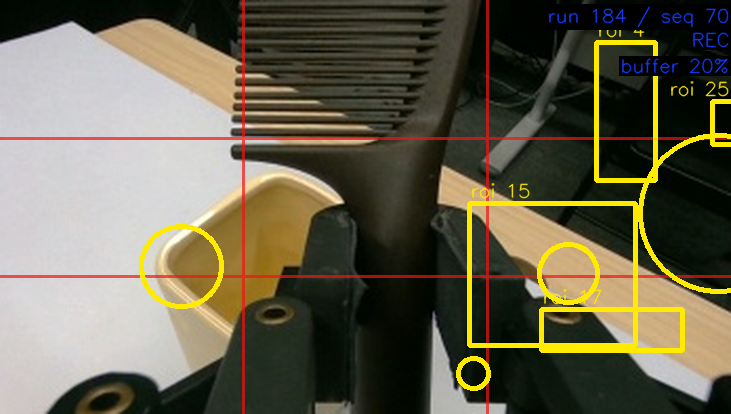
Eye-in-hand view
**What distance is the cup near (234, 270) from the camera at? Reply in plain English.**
I'd estimate 233 mm.

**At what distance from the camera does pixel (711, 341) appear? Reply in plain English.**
338 mm or so.

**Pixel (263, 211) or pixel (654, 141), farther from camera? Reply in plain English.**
Pixel (654, 141) is the more distant one.

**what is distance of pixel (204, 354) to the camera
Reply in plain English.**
Roughly 188 mm from the viewpoint.

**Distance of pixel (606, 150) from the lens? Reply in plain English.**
Approximately 1001 mm.

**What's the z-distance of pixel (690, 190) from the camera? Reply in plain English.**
Close to 884 mm.

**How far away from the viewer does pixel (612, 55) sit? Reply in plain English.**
It's 1346 mm away.

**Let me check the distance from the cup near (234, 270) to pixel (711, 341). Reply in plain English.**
About 345 mm.

